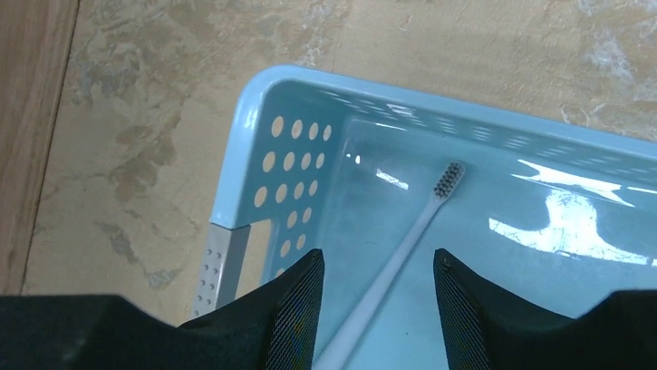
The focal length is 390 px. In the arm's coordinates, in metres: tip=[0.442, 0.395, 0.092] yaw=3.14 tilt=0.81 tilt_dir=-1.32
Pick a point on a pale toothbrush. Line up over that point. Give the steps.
Pale toothbrush: pixel (415, 235)
Spot straight below the gripper: (411, 228)
Offset right in the picture: about 0.002 m
Offset up in the picture: about -0.004 m
Picture right, in the arm's axes = (cos(yaw), sin(yaw)) = (cos(3.14), sin(3.14)) = (-1.000, 0.002)
Picture up, in the arm's axes = (-sin(yaw), cos(yaw)) = (-0.002, -1.000)
Move = offset right * picture right + offset up * picture up = 0.002 * (-1.000, 0.002) + (-0.004) * (-0.002, -1.000) = (-0.002, 0.004) m
Target = tip + move = (0.442, 0.395) + (-0.002, 0.004) = (0.440, 0.399) m
Length of the move = sqrt((-0.002)^2 + 0.004^2) = 0.004 m
Lined up to begin with (within 0.02 m)? 0.004 < 0.02, so yes
